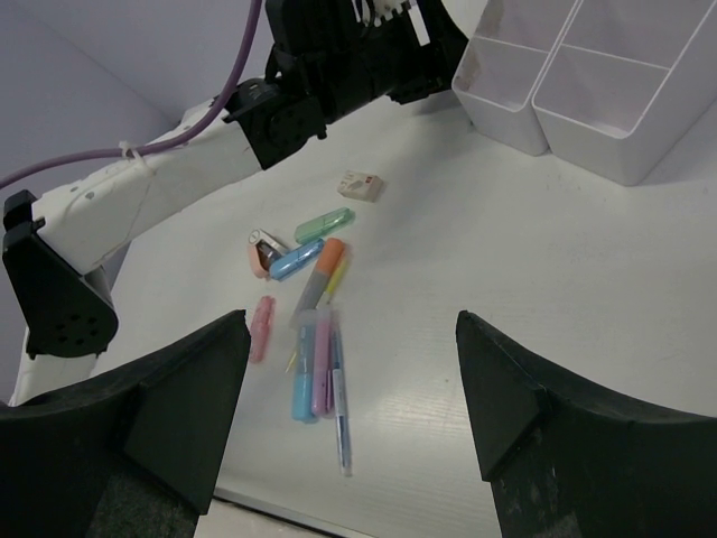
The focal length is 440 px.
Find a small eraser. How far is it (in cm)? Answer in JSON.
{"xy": [356, 185], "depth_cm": 53.9}
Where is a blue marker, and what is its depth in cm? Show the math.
Position in the image: (297, 258)
Opposite edges: (270, 276), (323, 241)
Span in pixels = sqrt((323 - 270)^2 + (276 - 241)^2) = 64 px
Actual span ≈ 8.3 cm
Distance = focal length * actual span / span in pixels = 440 * 8.3 / 64 = 57.1 cm
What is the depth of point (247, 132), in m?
0.371
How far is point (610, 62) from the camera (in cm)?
33.0
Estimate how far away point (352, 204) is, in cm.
55.2
